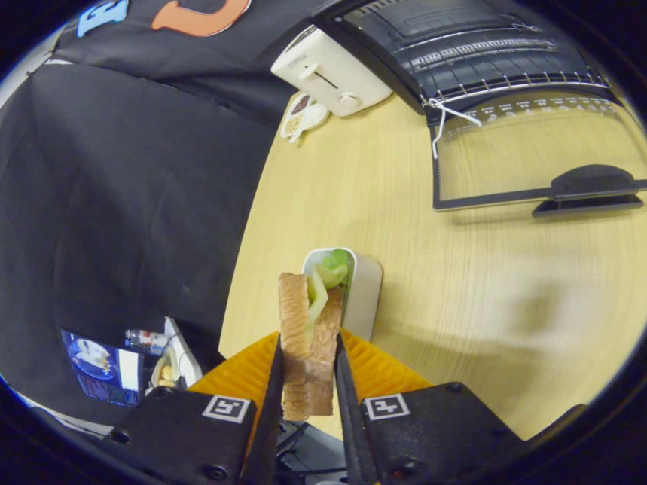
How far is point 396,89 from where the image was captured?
0.18 metres

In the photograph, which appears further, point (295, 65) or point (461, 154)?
point (295, 65)

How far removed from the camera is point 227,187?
2.726 ft

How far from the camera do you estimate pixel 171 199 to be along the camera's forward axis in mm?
731

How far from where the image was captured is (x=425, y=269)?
0.19 metres

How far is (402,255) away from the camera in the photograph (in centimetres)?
21.5

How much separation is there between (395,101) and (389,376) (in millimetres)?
354

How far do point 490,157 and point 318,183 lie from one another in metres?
0.24

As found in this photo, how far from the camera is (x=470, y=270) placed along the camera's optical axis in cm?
16.4

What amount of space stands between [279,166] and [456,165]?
1.156 feet

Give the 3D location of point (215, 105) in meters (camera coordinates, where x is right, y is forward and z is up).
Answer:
(-0.380, 0.691, 0.569)

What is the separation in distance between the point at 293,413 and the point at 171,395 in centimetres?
7.4

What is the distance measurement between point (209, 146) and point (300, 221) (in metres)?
0.64

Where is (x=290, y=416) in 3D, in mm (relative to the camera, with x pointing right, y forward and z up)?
(-17, 103, -111)

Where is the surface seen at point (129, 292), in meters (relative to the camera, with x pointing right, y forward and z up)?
(-0.728, 0.704, -0.219)

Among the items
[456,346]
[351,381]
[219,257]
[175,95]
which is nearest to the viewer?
[351,381]

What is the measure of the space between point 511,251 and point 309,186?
0.960ft

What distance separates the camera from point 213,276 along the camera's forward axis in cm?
89.4

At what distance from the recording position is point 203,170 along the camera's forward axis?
2.498 ft

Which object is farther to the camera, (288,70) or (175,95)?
(175,95)

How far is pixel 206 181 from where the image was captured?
78.0cm

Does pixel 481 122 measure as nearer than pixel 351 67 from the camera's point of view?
Yes

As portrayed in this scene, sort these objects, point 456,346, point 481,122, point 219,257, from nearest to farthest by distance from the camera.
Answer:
point 456,346
point 481,122
point 219,257
